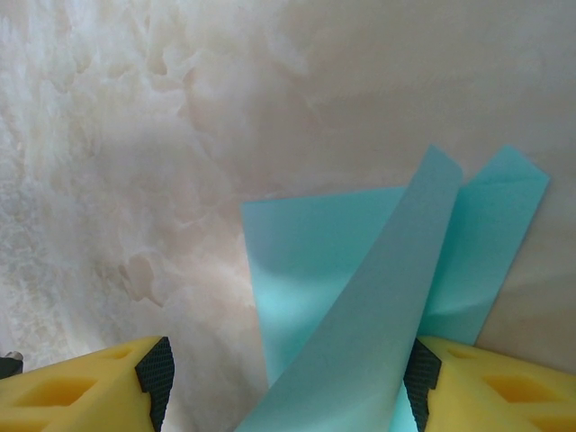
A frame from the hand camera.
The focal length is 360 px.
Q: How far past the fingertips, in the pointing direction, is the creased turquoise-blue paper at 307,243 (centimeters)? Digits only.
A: 2.6
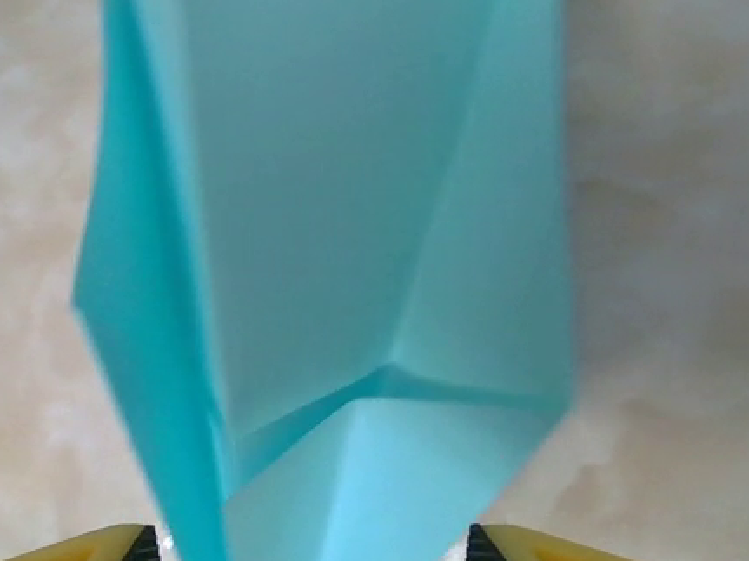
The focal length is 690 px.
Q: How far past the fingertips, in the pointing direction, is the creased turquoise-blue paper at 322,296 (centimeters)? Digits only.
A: 6.7
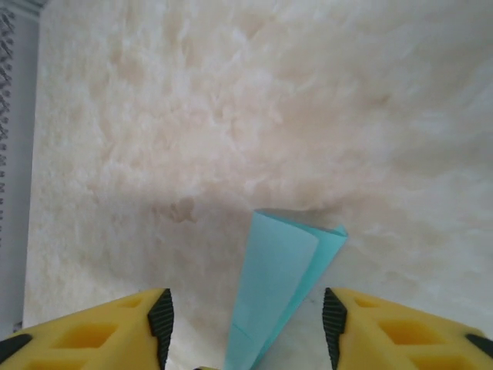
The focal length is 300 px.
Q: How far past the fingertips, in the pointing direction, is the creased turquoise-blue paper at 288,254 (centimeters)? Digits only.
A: 12.2
